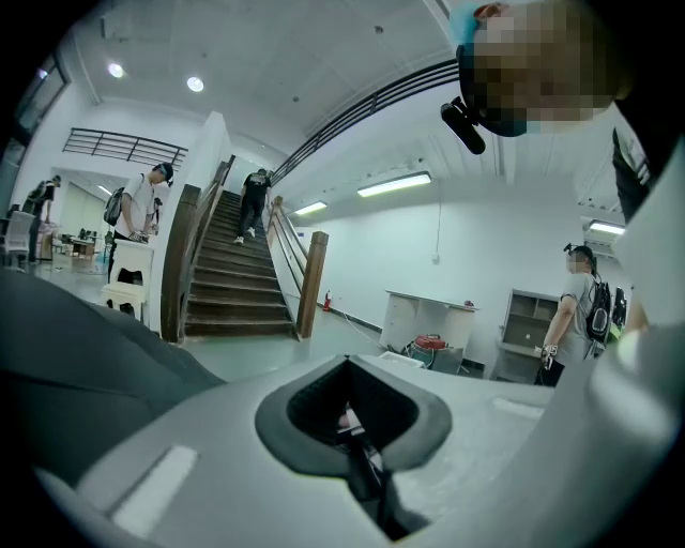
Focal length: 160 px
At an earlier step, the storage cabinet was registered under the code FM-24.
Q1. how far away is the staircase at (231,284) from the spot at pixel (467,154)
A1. That's roughly 3.37 meters.

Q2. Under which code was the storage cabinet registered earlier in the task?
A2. FM-24

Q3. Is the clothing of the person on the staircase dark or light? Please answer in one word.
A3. Dark

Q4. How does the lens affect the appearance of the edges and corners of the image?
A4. Curved fisheye distortion with dark corners

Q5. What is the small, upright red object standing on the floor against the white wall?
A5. It is a fire extinguisher.

